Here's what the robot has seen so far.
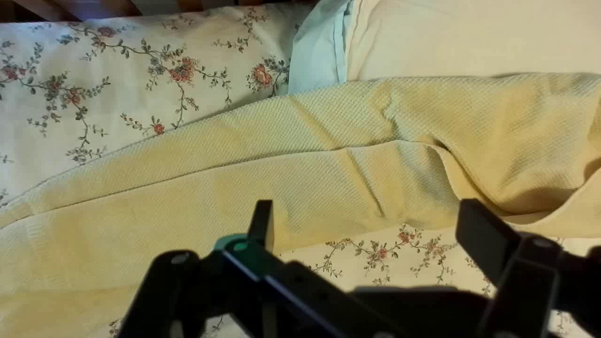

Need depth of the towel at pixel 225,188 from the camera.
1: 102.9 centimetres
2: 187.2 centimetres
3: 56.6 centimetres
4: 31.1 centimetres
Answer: 3
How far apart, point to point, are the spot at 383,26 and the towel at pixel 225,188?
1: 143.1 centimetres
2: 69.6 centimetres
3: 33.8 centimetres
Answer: 3
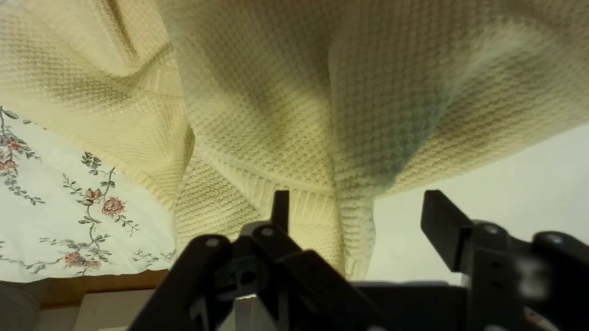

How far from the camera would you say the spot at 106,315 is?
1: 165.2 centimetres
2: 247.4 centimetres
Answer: 1
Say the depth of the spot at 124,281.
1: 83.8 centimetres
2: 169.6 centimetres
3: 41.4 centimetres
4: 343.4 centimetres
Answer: 2
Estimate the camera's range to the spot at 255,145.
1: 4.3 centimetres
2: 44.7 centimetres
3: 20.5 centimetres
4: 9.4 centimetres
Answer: 3
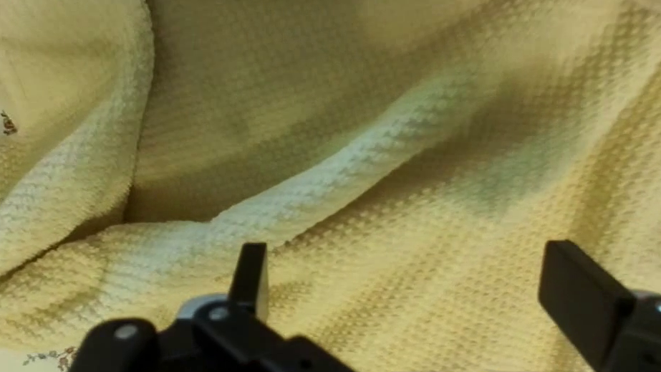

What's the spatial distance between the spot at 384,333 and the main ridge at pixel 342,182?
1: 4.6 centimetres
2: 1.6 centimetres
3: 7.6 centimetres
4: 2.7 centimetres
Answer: 3
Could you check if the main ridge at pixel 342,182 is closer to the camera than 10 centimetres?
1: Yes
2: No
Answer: 2
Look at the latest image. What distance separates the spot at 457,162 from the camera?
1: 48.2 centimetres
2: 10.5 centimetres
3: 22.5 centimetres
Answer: 3
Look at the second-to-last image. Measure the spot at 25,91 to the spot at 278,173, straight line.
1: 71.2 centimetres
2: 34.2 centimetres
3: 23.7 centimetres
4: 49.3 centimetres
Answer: 3
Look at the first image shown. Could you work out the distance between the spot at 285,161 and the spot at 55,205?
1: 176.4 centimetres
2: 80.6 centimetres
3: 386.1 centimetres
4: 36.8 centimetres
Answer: 4
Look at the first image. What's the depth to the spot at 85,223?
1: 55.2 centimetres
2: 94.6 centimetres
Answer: 1
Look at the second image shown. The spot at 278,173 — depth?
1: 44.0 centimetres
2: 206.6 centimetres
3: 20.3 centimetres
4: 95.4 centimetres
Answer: 3
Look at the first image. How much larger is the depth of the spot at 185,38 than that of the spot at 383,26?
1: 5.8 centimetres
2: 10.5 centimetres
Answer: 2
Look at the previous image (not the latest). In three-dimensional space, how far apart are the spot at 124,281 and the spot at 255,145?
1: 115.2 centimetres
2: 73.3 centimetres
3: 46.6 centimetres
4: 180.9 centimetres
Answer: 4
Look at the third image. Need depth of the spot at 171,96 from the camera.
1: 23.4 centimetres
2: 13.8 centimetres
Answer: 1
